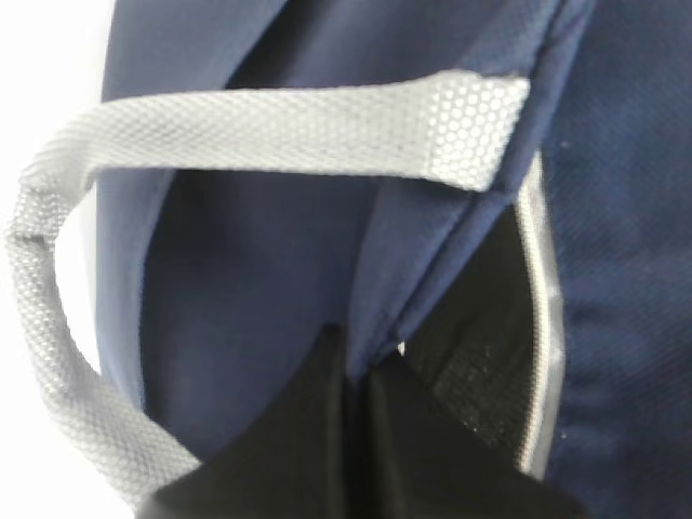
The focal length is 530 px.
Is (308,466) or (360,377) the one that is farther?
(360,377)

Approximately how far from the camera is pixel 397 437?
0.243 feet

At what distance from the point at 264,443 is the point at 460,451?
0.026 metres

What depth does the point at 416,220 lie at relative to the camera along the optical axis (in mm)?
101

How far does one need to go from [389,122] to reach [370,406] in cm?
5.0

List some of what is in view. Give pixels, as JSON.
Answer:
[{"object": "grey strap", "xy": [271, 130]}]

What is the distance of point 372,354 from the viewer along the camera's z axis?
100 millimetres

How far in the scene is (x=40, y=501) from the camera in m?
0.287

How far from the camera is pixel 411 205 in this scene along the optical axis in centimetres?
10.3

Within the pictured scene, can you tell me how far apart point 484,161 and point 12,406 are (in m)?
0.280

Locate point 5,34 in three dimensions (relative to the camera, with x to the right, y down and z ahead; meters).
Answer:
(-0.154, -0.094, 0.243)

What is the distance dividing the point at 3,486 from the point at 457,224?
29.9 centimetres

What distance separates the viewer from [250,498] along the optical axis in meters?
0.056

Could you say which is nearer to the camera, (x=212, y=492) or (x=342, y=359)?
(x=212, y=492)

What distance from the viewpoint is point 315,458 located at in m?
0.067

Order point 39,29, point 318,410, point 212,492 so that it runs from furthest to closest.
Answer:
point 39,29 → point 318,410 → point 212,492

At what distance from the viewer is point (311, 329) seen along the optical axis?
5.29 inches

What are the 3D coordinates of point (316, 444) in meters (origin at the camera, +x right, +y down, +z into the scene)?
(-0.004, 0.027, 0.071)
